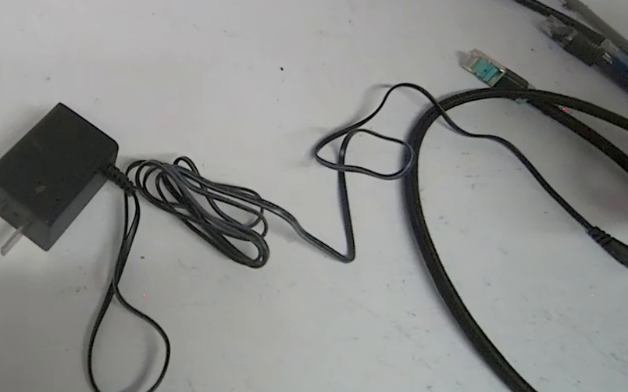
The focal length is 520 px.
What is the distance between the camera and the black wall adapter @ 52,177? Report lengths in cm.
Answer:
19.3
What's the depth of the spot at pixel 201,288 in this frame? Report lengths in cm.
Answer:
22.8
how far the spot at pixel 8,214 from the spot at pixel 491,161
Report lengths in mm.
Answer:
274
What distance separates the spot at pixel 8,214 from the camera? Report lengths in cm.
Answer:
19.3
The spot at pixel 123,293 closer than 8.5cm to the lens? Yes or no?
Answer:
no
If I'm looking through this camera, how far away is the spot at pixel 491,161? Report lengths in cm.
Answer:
35.3
